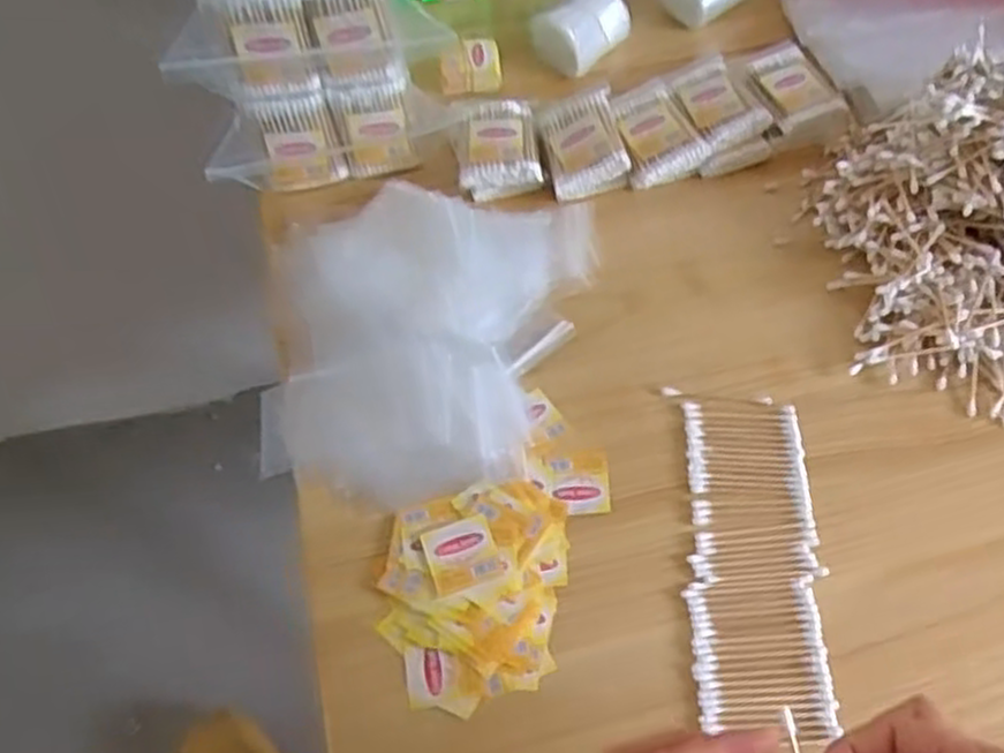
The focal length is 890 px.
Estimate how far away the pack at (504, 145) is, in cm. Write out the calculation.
Opposite edges: (497, 99), (497, 201)
True span: about 7.5 cm
Span in pixels = 201 - 99 = 102 px
Depth = focal length * true span / span in pixels = 890 * 7.5 / 102 = 65.4 cm
